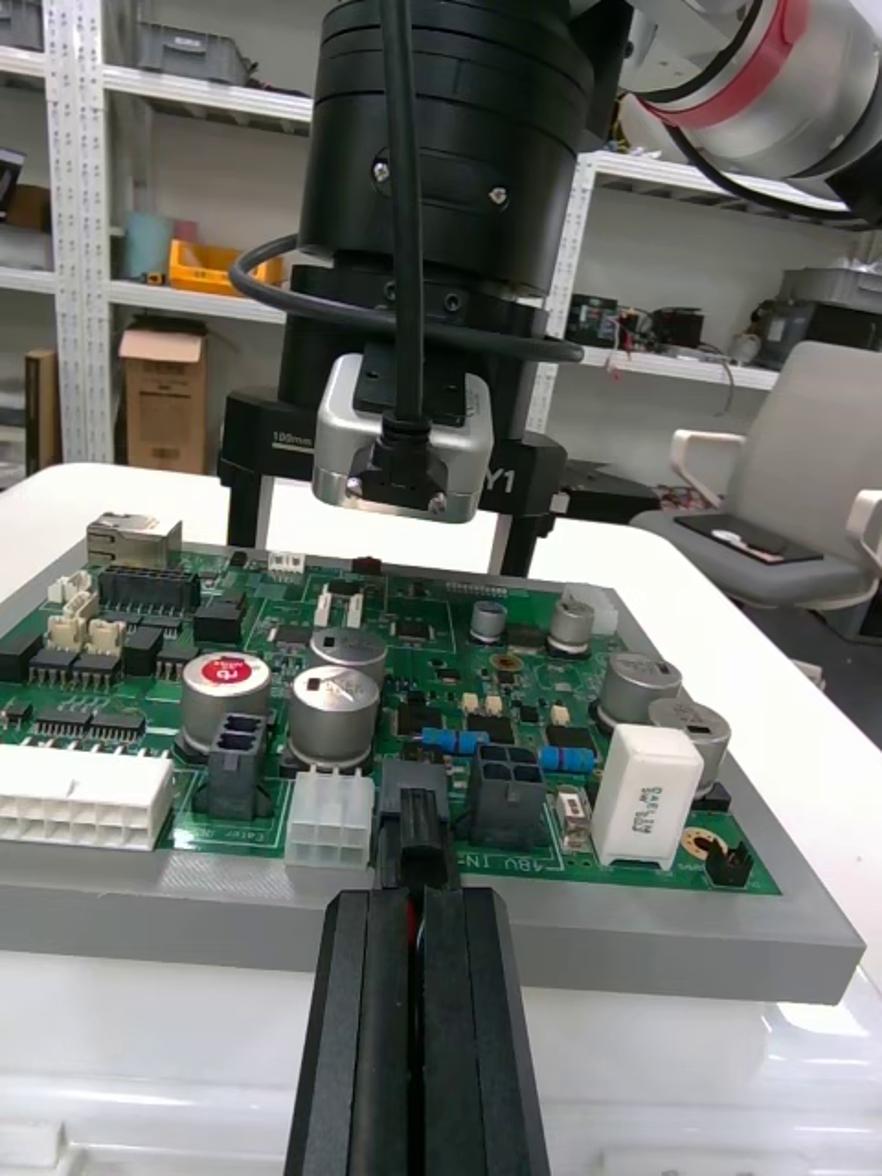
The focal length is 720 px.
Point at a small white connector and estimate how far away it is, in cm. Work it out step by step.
Location: (647, 791)
Opposite edges: (632, 858), (663, 728)
Span in the image = sqrt((663 - 632)^2 + (858 - 728)^2) = 134 px
Real span ≈ 2.5 cm
Depth = focal length * real span / span in the image = 720 * 2.5 / 134 = 13.4 cm
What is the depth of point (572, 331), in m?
2.38
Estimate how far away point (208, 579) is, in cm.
23.5
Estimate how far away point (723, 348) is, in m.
2.77
